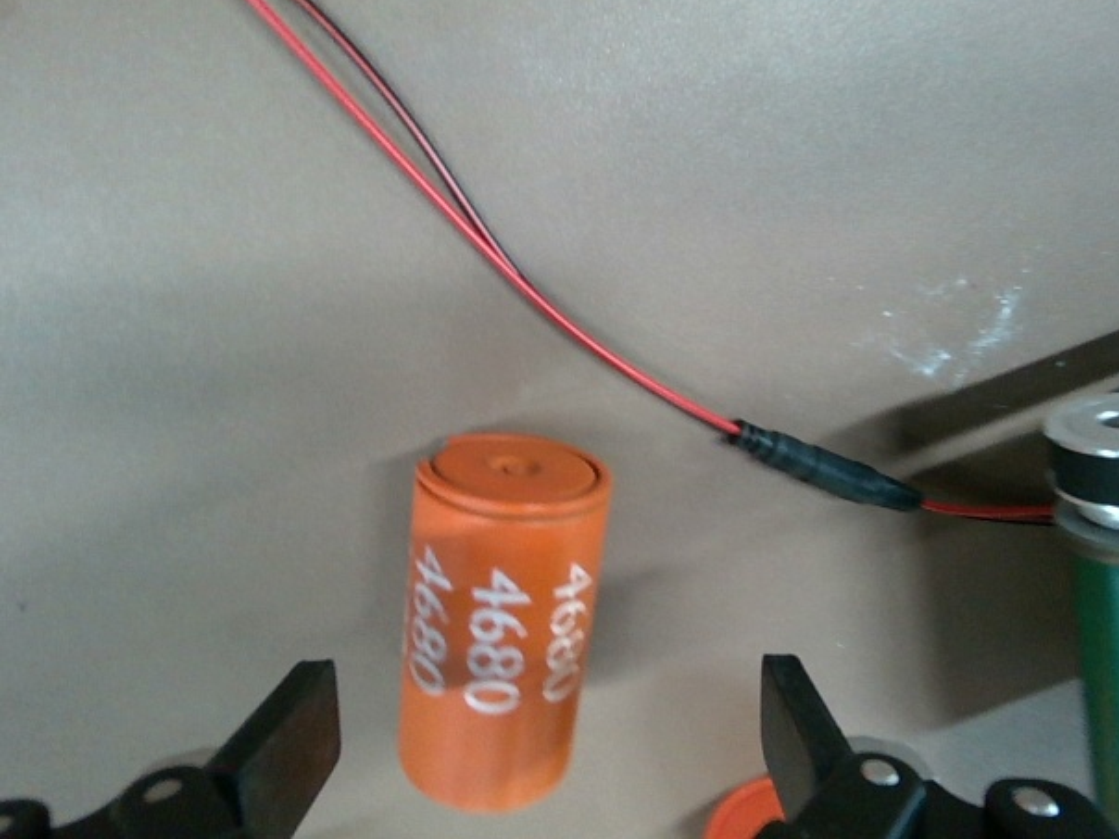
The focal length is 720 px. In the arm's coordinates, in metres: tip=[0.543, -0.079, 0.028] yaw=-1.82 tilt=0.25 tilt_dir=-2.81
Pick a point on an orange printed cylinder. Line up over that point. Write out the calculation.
Orange printed cylinder: at (497, 626)
Spot straight below the gripper: (553, 674)
Offset right in the picture ≈ -0.012 m
Offset up in the picture ≈ 0.016 m
Picture right, in the arm's axes = (cos(yaw), sin(yaw)) = (cos(-1.82), sin(-1.82)) = (-0.247, -0.969)
Picture up, in the arm's axes = (-sin(yaw), cos(yaw)) = (0.969, -0.247)
Move = offset right × picture right + offset up × picture up = -0.012 × (-0.247, -0.969) + 0.016 × (0.969, -0.247) = (0.018, 0.008) m
New position = tip + move = (0.543, -0.079) + (0.018, 0.008) = (0.561, -0.071) m
Distance to move = √(0.018² + 0.008²) = 0.01970 m
Lined up before the move (within 0.02 m)? 0.01970 < 0.02, so yes
